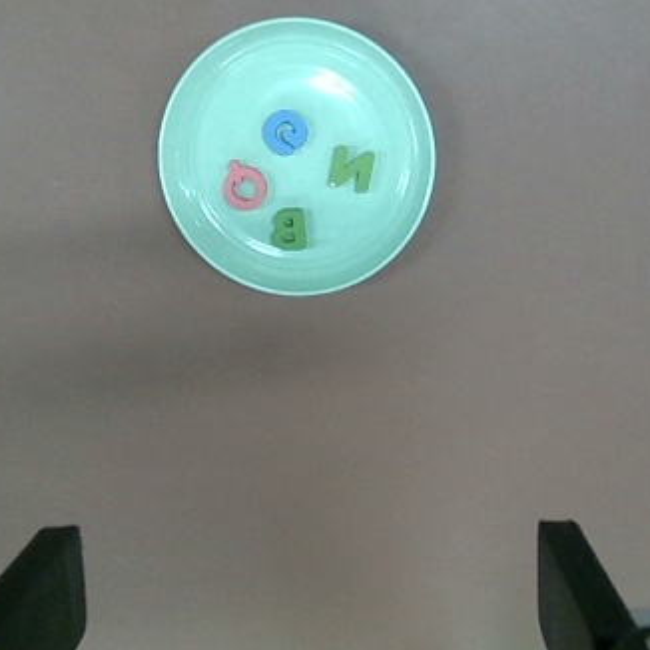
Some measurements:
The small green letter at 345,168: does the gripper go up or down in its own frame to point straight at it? Go up.
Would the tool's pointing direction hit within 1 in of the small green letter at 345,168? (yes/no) No.
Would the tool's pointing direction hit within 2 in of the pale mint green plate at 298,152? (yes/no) No.
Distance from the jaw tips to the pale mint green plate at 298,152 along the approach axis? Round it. About 42 cm, forward only.
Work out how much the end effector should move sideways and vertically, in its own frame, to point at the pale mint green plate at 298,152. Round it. You'd move 3 cm left and 9 cm up.
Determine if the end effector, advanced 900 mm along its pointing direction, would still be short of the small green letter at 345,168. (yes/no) No.
